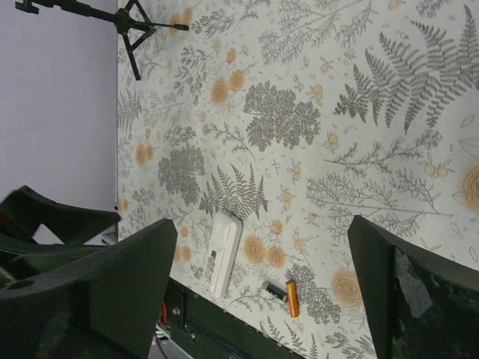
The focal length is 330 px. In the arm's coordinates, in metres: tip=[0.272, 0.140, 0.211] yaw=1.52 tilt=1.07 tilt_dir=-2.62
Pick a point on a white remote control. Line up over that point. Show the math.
White remote control: pixel (227, 226)
Spot straight below the gripper: (421, 195)
Offset right in the image ≈ -0.253 m
Offset up in the image ≈ -0.057 m
Image right, in the arm's axes = (cos(yaw), sin(yaw)) = (cos(1.52), sin(1.52)) = (0.051, 0.999)
Image up, in the arm's axes = (-sin(yaw), cos(yaw)) = (-0.999, 0.051)
Move = offset right · image right + offset up · image up = -0.253 · (0.051, 0.999) + (-0.057) · (-0.999, 0.051) = (0.044, -0.256) m
Goal = tip + move = (0.272, 0.140) + (0.044, -0.256) = (0.316, -0.116) m
Distance to move = √(0.044² + (-0.256)²) = 0.260 m
Already lined up (within 0.02 m)? 0.260 ≥ 0.02, so no
